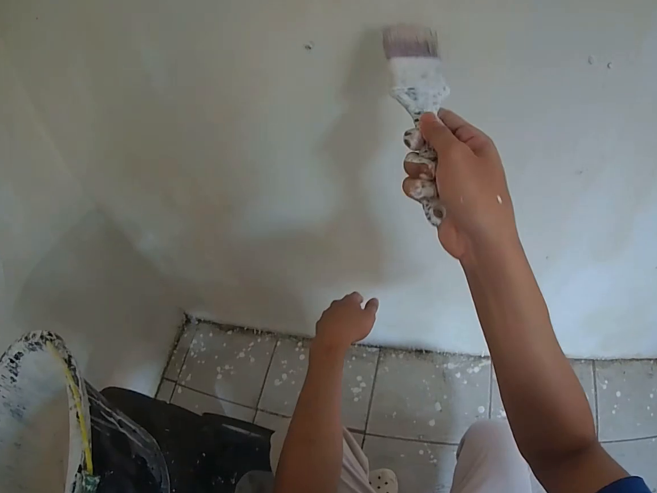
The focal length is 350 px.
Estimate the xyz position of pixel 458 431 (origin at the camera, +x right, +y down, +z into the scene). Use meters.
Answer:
(0.305, 0.453, 0.727)

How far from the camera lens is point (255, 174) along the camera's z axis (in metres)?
0.522

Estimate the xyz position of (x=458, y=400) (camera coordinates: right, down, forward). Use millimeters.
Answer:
(314, 387, 771)

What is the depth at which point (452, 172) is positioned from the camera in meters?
0.218

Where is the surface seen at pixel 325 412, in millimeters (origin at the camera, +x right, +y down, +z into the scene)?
(-8, 182, 356)

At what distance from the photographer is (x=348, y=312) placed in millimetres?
481

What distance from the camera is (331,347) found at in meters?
0.409

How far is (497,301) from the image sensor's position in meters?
0.229

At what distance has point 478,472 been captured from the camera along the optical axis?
0.468 m

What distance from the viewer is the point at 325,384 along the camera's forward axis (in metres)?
0.370

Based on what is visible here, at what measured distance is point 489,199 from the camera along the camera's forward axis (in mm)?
210

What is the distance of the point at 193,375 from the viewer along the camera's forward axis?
38.60 inches

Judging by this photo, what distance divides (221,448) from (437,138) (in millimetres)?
525

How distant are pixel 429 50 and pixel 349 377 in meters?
0.807

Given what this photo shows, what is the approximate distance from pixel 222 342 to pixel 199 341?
0.096 meters
